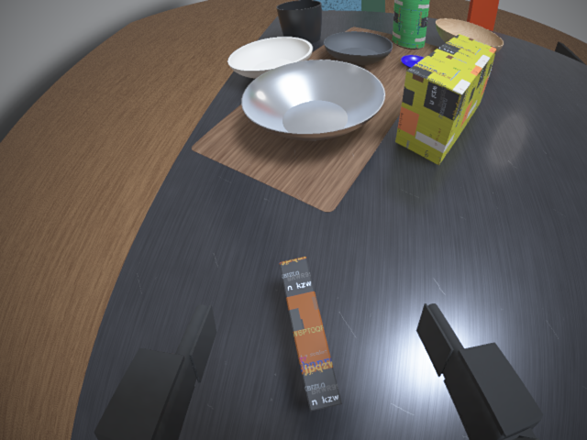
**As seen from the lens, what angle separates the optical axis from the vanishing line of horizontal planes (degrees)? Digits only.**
56

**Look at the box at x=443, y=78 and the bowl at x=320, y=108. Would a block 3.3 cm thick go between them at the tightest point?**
No.

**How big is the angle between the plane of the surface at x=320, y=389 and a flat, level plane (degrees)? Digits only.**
0

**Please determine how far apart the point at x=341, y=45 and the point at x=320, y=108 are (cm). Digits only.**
21.2

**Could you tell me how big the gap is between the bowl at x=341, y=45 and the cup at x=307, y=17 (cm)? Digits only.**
4.8

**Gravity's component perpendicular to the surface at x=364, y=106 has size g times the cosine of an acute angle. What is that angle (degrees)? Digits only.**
41

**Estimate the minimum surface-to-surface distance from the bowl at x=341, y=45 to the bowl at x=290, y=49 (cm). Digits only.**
2.5

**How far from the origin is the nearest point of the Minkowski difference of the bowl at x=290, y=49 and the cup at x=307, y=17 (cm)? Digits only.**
4.5

